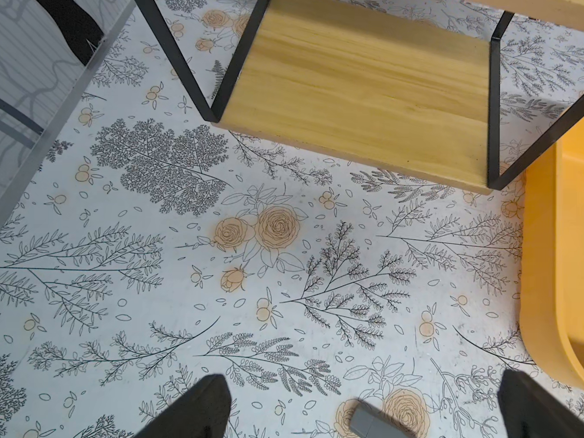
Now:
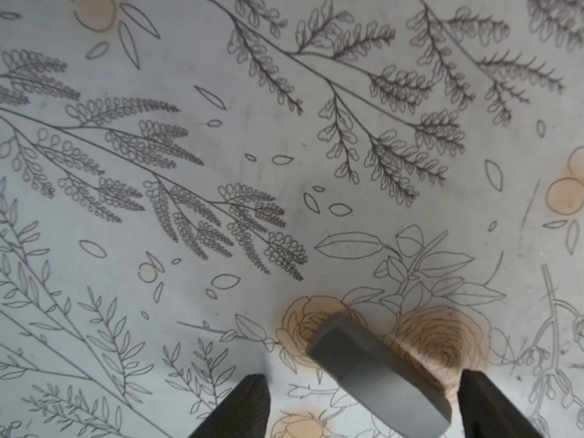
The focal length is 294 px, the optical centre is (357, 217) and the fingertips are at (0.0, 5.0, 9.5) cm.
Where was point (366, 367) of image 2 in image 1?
[376, 426]
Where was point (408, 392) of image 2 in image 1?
[396, 434]
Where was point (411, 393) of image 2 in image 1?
[397, 434]
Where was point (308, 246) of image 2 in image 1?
[340, 377]
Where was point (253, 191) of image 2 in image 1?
[317, 360]
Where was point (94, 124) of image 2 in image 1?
[260, 352]
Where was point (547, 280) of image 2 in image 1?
[435, 364]
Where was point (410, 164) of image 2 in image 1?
[369, 334]
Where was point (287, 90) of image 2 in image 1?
[324, 321]
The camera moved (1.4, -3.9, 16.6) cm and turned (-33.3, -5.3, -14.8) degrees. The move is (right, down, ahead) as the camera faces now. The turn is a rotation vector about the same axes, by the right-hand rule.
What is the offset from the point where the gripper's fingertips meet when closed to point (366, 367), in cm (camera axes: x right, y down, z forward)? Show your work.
In image 1: (376, 426)
Lens distortion: small, but non-square pixels can throw off triangulation
Estimated depth ~ 9.2 cm
Right of the camera ~ 0.3 cm
Down from the camera ~ 4.4 cm
From the fingertips = (right, down, depth) - fingertips = (0.3, 4.4, 9.2) - (0.0, 5.0, 9.5) = (0.3, -0.6, -0.3) cm
Is that point where the fingertips would close? yes
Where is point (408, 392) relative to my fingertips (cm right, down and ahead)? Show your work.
In image 1: (396, 434)
Lens distortion: small, but non-square pixels can throw off triangulation
Estimated depth ~ 9.4 cm
Right of the camera ~ 1.6 cm
Down from the camera ~ 5.3 cm
From the fingertips = (right, down, depth) - fingertips = (1.6, 5.3, 9.4) - (0.0, 5.0, 9.5) = (1.6, 0.3, -0.1) cm
Is that point where the fingertips would close? yes
